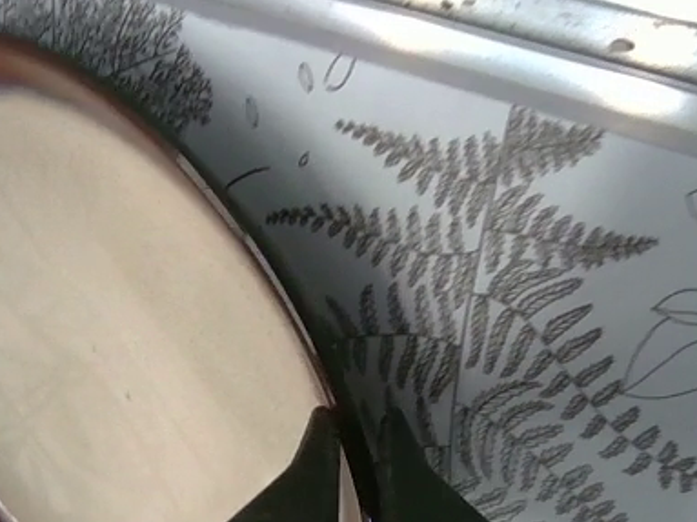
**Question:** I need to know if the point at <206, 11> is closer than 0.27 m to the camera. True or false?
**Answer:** True

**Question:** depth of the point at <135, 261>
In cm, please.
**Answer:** Around 16.9 cm

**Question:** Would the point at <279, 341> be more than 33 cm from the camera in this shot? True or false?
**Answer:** False

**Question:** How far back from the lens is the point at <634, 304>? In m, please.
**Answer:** Around 0.119 m

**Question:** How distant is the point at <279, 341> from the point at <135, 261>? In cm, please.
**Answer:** Around 4.2 cm

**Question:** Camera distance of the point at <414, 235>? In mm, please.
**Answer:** Around 138 mm

